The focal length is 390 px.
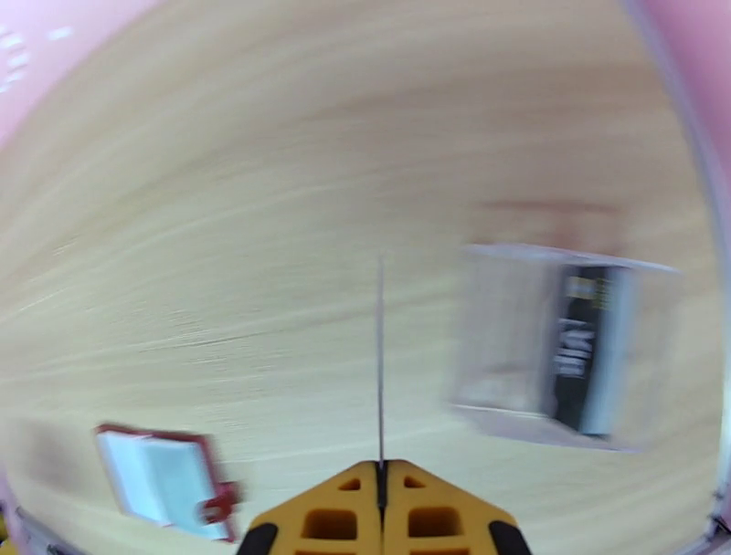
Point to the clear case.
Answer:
(512, 337)

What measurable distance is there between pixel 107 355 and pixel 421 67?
370 millimetres

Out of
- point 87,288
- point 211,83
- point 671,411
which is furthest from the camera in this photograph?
point 87,288

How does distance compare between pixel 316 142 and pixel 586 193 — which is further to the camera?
pixel 316 142

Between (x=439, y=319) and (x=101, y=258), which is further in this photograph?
(x=101, y=258)

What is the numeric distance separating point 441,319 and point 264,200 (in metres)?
0.148

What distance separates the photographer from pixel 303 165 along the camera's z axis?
258mm

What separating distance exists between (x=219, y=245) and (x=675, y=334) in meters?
0.343

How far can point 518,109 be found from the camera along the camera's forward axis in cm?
23.3

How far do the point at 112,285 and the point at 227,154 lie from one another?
16.5 cm

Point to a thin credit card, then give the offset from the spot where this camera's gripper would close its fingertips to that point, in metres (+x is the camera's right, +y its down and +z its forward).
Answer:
(379, 355), offset (-0.002, -0.005, 0.157)

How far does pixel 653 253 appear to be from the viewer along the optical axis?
215 millimetres

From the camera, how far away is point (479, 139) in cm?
23.8

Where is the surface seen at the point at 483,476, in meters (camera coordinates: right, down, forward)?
(0.071, 0.130, 0.233)

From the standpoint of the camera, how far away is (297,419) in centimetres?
25.5

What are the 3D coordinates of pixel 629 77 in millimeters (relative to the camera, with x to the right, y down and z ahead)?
(198, -167, 217)

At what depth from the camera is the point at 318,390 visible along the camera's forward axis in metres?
0.253

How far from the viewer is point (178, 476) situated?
0.263 m

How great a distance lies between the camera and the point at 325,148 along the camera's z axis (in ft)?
0.837
